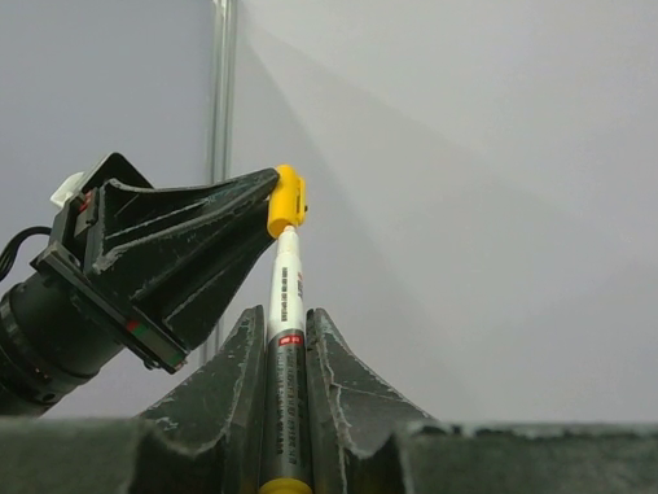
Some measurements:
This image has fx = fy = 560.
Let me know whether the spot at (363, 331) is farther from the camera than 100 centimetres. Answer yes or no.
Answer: no
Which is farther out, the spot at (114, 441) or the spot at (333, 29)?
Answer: the spot at (333, 29)
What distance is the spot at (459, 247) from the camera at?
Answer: 76.3 centimetres
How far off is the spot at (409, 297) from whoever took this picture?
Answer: 80.2 centimetres
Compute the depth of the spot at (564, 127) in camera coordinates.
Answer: 69.3 centimetres
